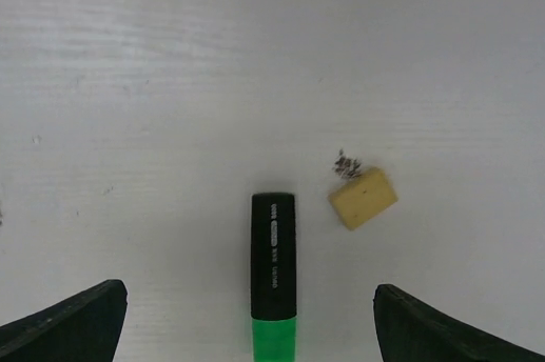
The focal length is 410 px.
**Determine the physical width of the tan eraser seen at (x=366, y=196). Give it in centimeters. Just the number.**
3.2

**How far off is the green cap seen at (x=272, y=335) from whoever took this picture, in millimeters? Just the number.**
240

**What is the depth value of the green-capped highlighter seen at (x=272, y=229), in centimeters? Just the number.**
22.3

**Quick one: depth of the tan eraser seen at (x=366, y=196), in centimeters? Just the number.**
22.4

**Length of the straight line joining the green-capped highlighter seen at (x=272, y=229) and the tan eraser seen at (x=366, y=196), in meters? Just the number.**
0.054

